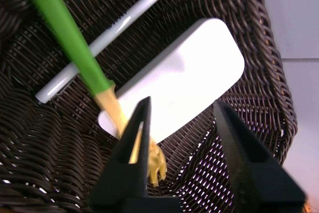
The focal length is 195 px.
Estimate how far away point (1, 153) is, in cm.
9.4
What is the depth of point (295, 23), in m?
0.147
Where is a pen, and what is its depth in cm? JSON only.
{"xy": [62, 78], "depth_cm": 15.3}
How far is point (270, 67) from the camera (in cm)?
17.3
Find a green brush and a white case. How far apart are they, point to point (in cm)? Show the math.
Green brush: pixel (73, 47), depth ~ 13.8 cm
White case: pixel (185, 75), depth ~ 15.1 cm
Gap in the image plane ~ 8.3 cm
Depth gap = 15.1 - 13.8 = 1.3 cm
Total distance = sqrt(gap in the image plane**2 + depth gap**2) = sqrt(8.3**2 + 1.3**2) = 8.4 cm
